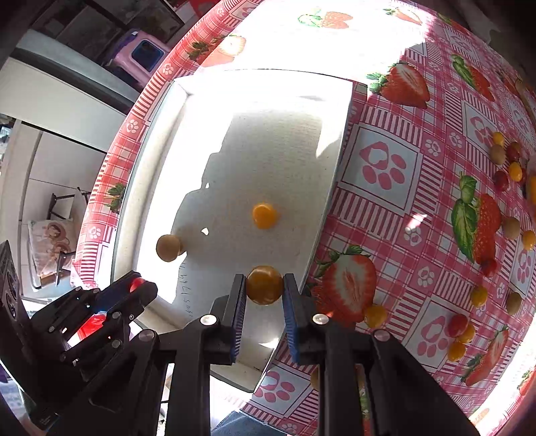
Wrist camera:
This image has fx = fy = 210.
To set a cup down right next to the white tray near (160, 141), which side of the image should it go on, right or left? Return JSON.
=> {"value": "left"}
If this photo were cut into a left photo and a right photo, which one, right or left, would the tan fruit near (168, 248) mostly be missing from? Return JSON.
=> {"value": "right"}
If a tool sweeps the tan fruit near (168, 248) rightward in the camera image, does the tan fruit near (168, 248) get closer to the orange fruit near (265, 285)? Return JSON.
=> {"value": "yes"}
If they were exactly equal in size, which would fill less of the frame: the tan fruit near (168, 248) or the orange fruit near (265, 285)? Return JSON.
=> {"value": "the tan fruit"}
